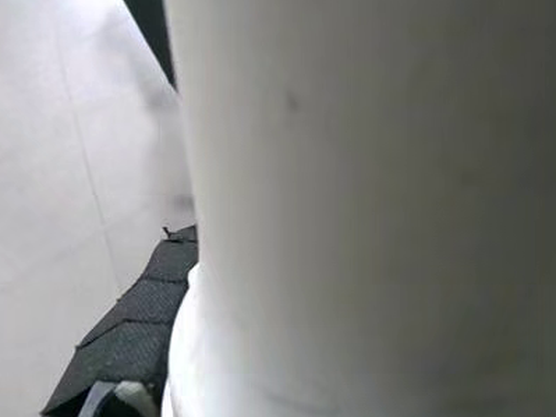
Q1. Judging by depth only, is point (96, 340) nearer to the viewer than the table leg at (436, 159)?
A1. no

